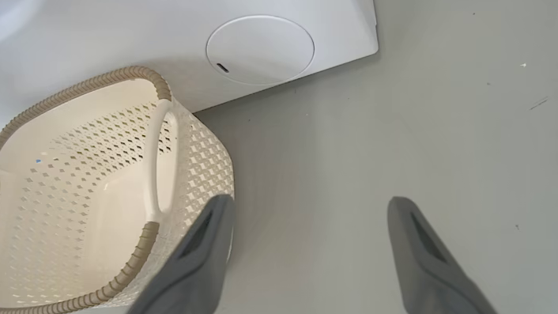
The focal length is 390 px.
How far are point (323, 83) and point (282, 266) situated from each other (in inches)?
7.80

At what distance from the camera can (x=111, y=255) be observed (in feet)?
1.676

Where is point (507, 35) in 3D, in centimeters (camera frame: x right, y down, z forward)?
(21.4, -11.3, 34.2)

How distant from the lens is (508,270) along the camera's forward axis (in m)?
0.288

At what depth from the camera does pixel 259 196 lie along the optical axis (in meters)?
0.420

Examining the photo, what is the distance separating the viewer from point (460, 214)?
1.041 feet

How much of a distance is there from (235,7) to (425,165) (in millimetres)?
217

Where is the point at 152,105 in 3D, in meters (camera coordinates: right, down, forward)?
(-0.134, -0.056, 0.418)

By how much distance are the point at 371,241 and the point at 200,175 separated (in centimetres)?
16.8

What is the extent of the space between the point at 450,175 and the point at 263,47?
0.208 meters

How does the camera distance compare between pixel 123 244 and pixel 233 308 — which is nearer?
pixel 233 308

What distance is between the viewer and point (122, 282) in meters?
0.274

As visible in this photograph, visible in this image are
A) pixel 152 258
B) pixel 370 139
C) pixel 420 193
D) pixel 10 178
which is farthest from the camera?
pixel 10 178

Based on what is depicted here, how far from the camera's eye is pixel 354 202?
366 millimetres

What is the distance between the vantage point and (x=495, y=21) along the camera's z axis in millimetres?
351

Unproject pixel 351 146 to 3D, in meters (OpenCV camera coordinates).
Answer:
(0.074, -0.011, 0.385)

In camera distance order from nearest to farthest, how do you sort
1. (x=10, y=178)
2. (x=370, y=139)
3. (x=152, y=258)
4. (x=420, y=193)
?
(x=152, y=258)
(x=420, y=193)
(x=370, y=139)
(x=10, y=178)

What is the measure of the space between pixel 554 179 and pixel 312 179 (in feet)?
0.688

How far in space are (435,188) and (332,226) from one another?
10.1cm

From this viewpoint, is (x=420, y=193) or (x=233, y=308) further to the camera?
(x=233, y=308)

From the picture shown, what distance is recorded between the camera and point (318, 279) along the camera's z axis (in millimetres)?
361

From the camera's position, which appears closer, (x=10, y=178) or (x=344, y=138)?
(x=344, y=138)

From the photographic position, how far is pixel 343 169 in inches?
15.02
